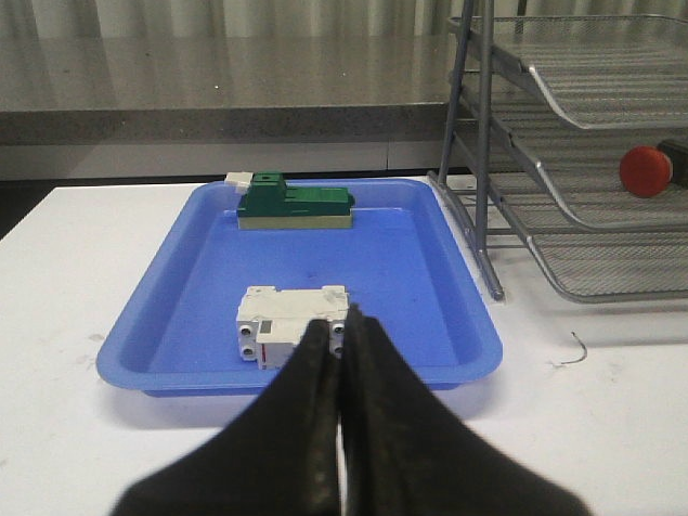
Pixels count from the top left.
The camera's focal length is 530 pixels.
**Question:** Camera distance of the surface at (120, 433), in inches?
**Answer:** Around 12.9 in.

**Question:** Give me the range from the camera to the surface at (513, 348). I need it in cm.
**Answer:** Roughly 39.4 cm from the viewpoint.

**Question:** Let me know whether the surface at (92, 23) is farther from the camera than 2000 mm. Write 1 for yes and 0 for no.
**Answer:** 0

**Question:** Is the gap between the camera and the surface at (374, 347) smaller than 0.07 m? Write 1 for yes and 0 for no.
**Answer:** 0

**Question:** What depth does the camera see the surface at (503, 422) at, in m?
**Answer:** I'd estimate 0.334 m.

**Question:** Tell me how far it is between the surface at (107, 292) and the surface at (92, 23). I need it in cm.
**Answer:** About 95.7 cm.

